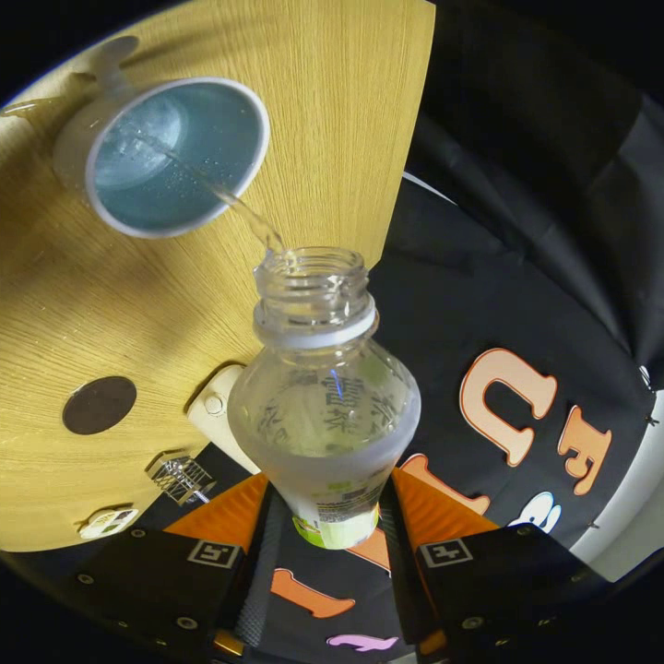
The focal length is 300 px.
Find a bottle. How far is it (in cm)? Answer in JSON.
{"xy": [324, 405], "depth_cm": 8.0}
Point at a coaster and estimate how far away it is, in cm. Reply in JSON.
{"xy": [99, 405], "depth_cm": 27.3}
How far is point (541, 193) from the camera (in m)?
0.599
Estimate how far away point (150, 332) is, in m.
0.283
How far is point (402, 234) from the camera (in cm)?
86.5
